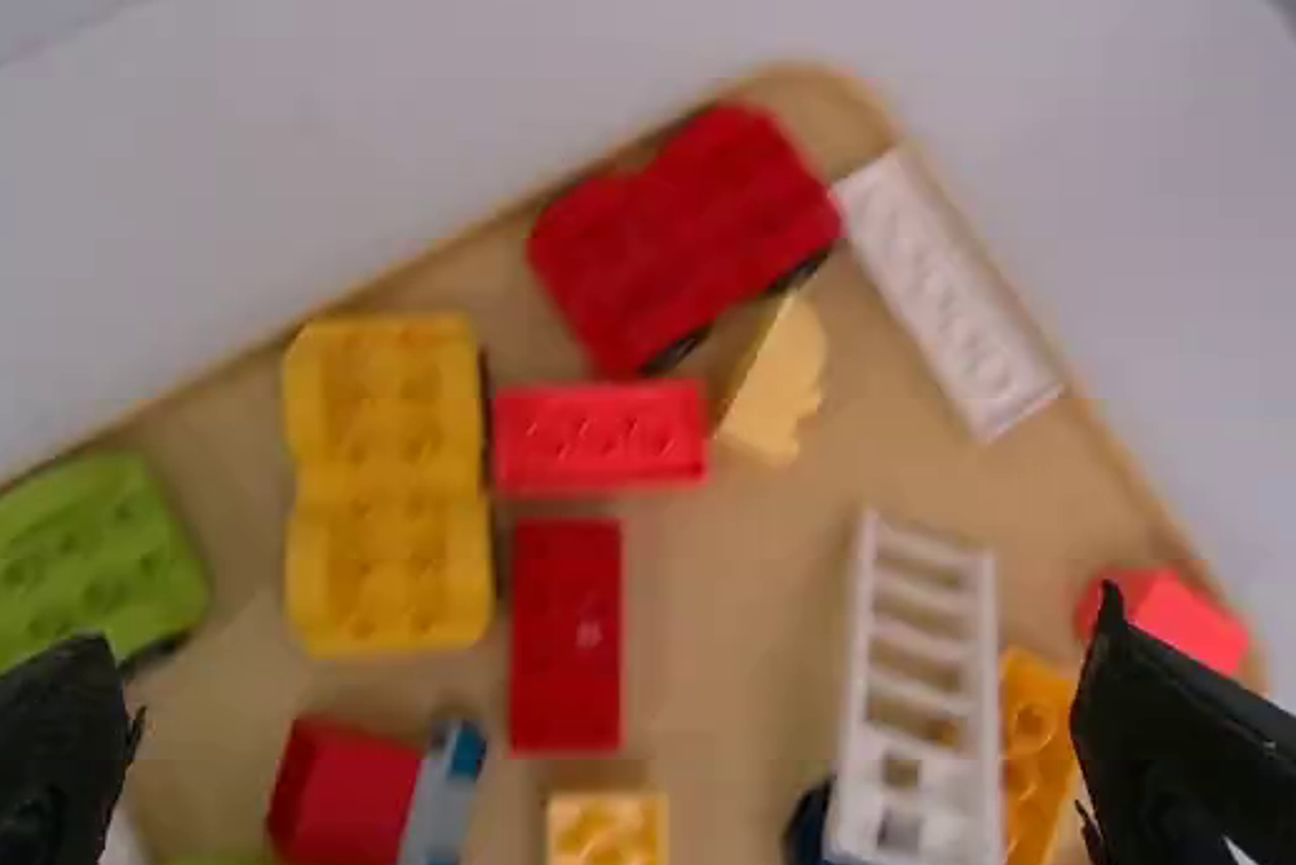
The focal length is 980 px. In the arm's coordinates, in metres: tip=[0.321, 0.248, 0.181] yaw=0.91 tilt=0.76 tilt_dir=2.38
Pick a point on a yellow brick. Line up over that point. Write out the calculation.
Yellow brick: at (602, 858)
Spot straight below the gripper: (538, 650)
Gap right in the image ~ 0.018 m
Gap up in the image ~ -0.054 m
Image right, in the arm's axes = (cos(yaw), sin(yaw)) = (cos(0.91), sin(0.91)) = (0.614, 0.790)
Image up, in the arm's axes = (-sin(yaw), cos(yaw)) = (-0.790, 0.614)
Move = gap right * image right + gap up * image up = 0.018 * (0.614, 0.790) + (-0.054) * (-0.790, 0.614) = (0.054, -0.019) m
Target = tip + move = (0.321, 0.248) + (0.054, -0.019) = (0.375, 0.229) m
Distance to move = sqrt(0.054**2 + (-0.019)**2) = 0.057 m
Already lined up (within 0.02 m)? 0.057 >= 0.02, so no
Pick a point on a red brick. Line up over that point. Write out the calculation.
Red brick: at (570, 638)
Spot straight below the gripper: (538, 650)
Gap right in the image ~ 0.009 m
Gap up in the image ~ 0.003 m
Image right, in the arm's axes = (cos(yaw), sin(yaw)) = (cos(0.91), sin(0.91)) = (0.614, 0.790)
Image up, in the arm's axes = (-sin(yaw), cos(yaw)) = (-0.790, 0.614)
Move = gap right * image right + gap up * image up = 0.009 * (0.614, 0.790) + 0.003 * (-0.790, 0.614) = (0.003, 0.009) m
Target = tip + move = (0.321, 0.248) + (0.003, 0.009) = (0.324, 0.257) m
Distance to move = sqrt(0.003**2 + 0.009**2) = 0.009 m
Already lined up (within 0.02 m)? 0.009 < 0.02, so yes
